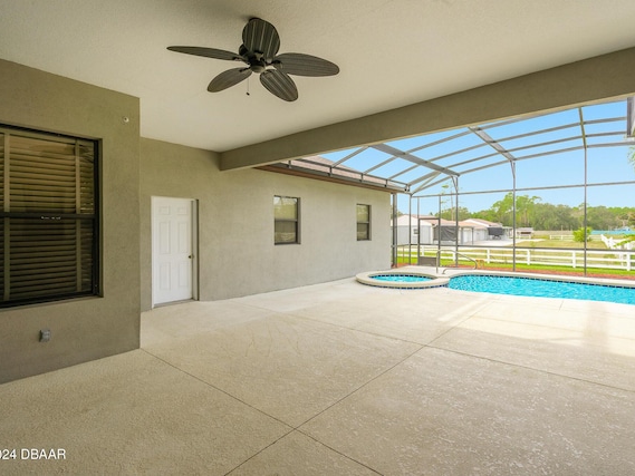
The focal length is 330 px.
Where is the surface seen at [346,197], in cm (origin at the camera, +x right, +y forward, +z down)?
(87, 943, -117)

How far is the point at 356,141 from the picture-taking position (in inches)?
180

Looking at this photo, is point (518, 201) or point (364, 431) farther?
point (518, 201)

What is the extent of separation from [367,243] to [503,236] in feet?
24.1

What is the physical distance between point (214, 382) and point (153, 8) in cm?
300

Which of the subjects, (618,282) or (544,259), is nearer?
(618,282)

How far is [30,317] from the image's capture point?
3.22m

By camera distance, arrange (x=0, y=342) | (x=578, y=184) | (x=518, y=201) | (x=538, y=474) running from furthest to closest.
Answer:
(x=518, y=201)
(x=578, y=184)
(x=0, y=342)
(x=538, y=474)

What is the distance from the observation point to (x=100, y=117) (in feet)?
12.0

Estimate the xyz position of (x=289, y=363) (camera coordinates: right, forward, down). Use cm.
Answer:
(-28, 337, 130)

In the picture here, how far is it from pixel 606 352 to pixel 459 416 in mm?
2393

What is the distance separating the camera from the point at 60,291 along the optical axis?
3514 millimetres

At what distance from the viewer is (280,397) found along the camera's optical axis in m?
2.69

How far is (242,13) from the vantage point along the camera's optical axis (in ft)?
7.77

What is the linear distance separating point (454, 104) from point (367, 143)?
1.22 meters

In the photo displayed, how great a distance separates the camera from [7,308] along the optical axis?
3144 millimetres

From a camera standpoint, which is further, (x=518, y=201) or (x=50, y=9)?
(x=518, y=201)

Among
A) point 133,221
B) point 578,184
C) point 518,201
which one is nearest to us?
point 133,221

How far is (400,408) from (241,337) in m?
2.39

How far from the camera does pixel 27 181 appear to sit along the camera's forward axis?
10.9ft

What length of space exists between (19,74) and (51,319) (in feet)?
7.66

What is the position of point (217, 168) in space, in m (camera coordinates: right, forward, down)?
(-1.96, 6.50, -1.36)

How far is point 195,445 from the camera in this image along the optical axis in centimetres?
212
